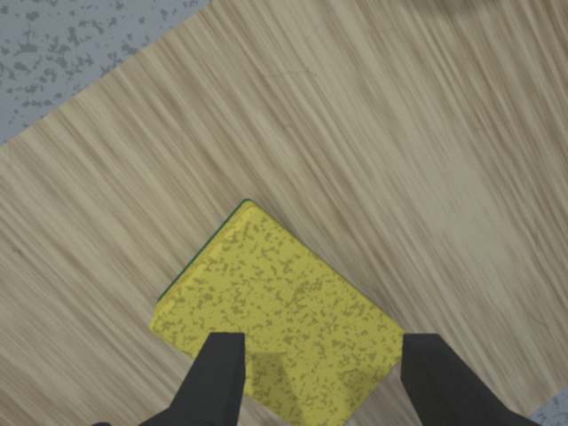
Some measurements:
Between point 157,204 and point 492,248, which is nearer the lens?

point 157,204

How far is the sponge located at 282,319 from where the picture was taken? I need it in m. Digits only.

0.141

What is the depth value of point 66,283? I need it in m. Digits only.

0.148

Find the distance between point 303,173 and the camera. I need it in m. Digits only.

0.158

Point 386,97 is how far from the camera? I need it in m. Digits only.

0.159

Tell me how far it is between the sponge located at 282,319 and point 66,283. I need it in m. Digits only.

0.086

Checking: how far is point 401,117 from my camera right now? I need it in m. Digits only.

0.162

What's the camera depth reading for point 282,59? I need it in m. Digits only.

0.148

